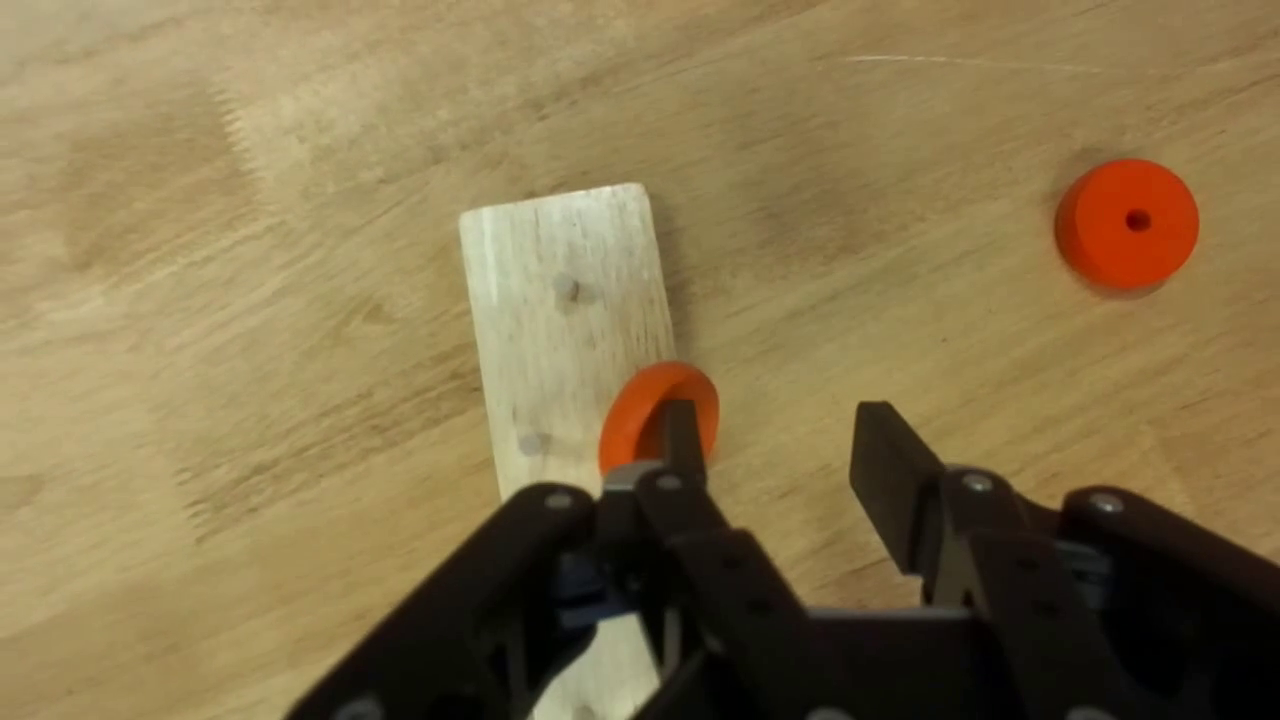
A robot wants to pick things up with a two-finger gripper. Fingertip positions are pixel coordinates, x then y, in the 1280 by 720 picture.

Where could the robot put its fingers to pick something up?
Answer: [[1074, 137], [1155, 321]]

